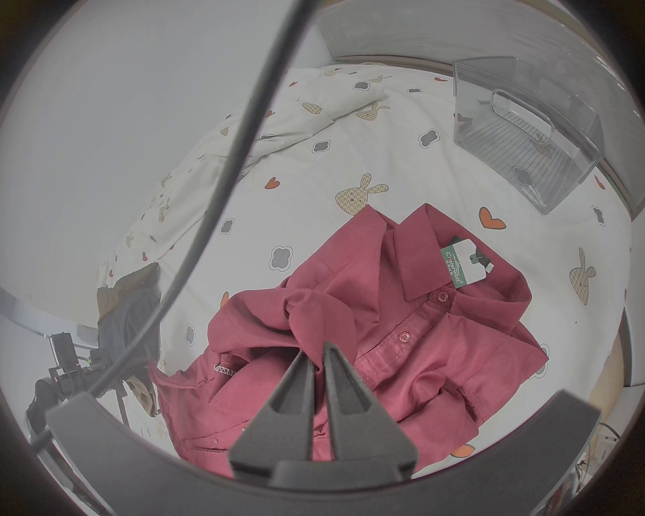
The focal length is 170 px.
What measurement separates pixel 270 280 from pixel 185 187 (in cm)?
43.1

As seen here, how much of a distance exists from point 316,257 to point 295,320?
0.486 feet

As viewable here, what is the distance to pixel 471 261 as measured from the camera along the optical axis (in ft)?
0.520

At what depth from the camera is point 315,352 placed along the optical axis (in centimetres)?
7.4

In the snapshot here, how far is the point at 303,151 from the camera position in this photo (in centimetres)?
36.6

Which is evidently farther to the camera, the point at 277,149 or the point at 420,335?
the point at 277,149

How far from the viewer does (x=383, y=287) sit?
0.654 feet

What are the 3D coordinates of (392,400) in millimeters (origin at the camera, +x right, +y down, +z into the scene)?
(63, 127, 122)

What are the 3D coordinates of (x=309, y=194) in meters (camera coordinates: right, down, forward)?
(-0.024, -0.117, 0.308)

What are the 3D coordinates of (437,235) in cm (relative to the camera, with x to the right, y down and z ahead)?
(13.9, -2.7, 18.4)

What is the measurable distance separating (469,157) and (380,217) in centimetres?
21.3

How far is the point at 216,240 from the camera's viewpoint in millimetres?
373

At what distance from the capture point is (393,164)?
0.865 feet

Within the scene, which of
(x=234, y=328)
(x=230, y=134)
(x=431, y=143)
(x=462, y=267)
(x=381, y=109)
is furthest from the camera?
(x=230, y=134)

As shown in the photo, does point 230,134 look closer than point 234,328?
No

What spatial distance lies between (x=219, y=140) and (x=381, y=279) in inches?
28.84

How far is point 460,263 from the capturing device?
6.49 inches

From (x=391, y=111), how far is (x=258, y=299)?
474 millimetres

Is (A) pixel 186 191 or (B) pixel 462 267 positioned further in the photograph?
(A) pixel 186 191

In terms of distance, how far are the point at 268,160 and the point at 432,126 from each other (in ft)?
1.292

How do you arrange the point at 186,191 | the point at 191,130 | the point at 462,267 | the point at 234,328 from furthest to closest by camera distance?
1. the point at 191,130
2. the point at 186,191
3. the point at 462,267
4. the point at 234,328

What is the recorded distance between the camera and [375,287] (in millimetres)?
166

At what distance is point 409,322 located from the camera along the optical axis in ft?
0.572
